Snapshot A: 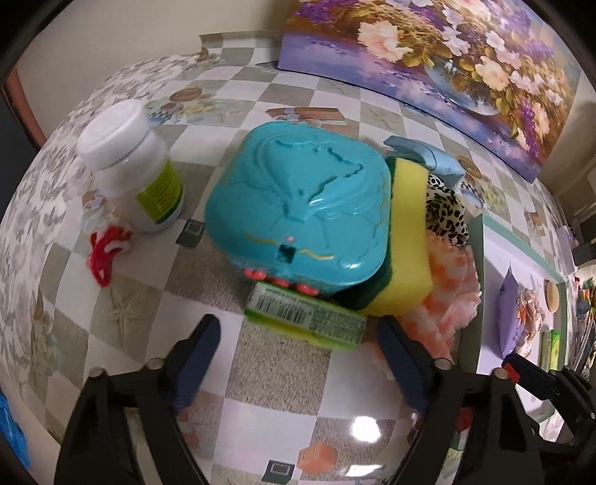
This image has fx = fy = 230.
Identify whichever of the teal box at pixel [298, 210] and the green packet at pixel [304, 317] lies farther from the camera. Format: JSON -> {"estimate": "green packet"}
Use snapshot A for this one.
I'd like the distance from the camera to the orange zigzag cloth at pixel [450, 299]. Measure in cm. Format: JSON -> {"estimate_cm": 11.3}
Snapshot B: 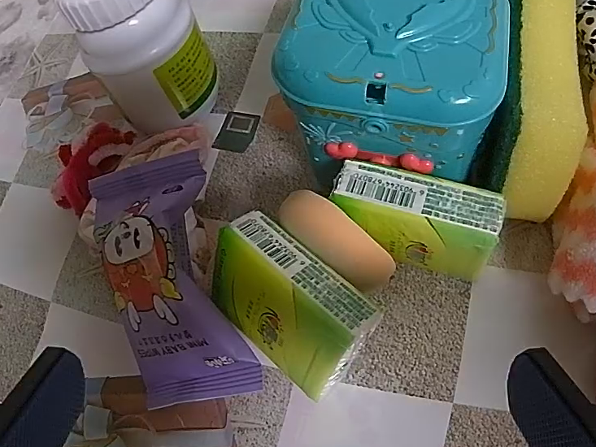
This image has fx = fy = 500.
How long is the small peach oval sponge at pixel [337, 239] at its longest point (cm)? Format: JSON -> {"estimate_cm": 4.8}
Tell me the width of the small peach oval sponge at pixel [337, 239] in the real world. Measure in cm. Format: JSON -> {"estimate_cm": 1.8}
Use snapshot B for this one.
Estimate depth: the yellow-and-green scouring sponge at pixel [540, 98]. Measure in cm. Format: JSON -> {"estimate_cm": 15.5}
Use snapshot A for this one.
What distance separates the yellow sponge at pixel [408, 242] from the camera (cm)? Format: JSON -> {"estimate_cm": 10.9}
